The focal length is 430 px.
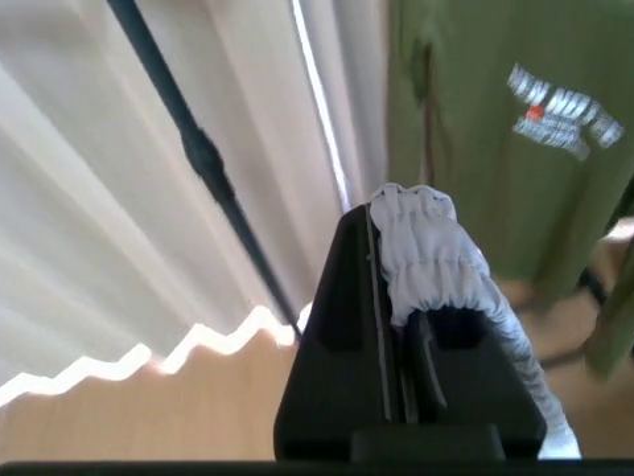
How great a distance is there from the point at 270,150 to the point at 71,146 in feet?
1.02

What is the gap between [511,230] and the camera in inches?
24.36

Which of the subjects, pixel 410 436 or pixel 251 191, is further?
pixel 251 191

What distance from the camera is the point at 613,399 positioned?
94.4 centimetres

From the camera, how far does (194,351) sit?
50.69 inches

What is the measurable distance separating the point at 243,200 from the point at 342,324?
0.79 metres

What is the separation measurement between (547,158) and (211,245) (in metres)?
0.70

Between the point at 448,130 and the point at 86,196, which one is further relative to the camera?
the point at 86,196

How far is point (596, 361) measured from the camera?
0.64 meters

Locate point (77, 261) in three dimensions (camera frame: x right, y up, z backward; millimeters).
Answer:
(-491, -47, -925)

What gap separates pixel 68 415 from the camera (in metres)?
1.27

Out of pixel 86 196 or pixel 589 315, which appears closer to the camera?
pixel 86 196

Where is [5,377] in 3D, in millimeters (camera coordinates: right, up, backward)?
(-855, -386, -1253)

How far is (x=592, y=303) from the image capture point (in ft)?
3.52

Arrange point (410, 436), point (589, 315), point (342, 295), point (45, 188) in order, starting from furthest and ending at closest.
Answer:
point (589, 315) → point (45, 188) → point (342, 295) → point (410, 436)

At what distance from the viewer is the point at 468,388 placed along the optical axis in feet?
0.24

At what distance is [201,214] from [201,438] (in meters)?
0.62

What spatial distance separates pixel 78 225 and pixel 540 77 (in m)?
0.83

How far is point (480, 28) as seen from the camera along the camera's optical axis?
46.4 cm

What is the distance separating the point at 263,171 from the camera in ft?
2.76

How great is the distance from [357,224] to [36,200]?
842mm

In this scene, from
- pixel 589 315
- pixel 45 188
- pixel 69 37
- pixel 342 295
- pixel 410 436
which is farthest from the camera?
pixel 589 315

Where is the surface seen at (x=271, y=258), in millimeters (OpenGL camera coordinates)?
(-103, -46, -1010)
